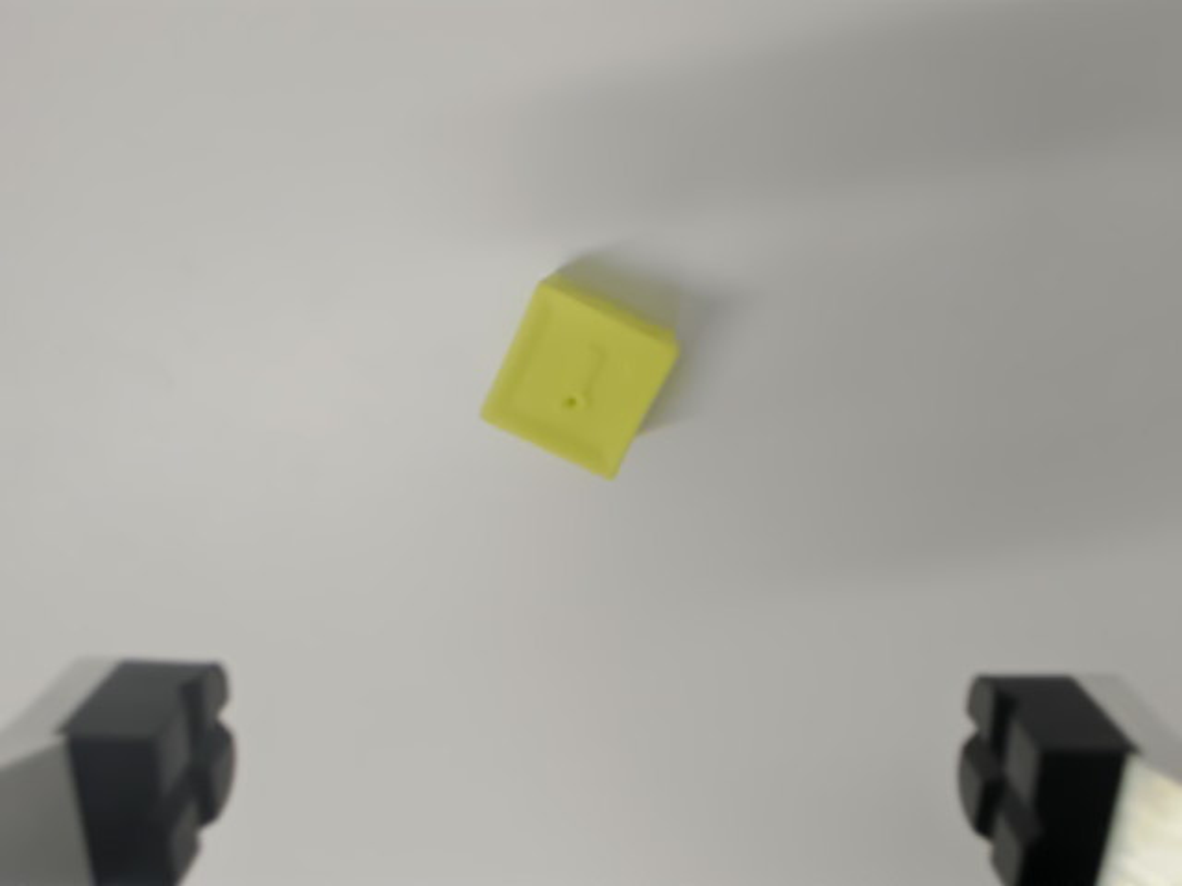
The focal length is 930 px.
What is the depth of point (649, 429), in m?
0.382
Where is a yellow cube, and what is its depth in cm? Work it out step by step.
Location: (584, 370)
Opposite edges: (512, 343), (647, 408)
Apparent span = √((647 - 512)² + (408 - 343)²) = 150 px
True span ≈ 5.2 cm
Depth = focal length × true span / apparent span = 930 × 5.2 / 150 = 32.2 cm
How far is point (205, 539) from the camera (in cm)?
39.8
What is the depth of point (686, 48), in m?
0.346
